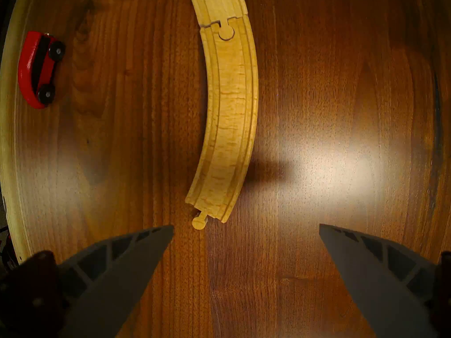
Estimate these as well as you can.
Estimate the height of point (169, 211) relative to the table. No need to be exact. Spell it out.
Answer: zero centimetres
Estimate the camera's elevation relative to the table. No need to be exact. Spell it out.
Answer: eighteen centimetres
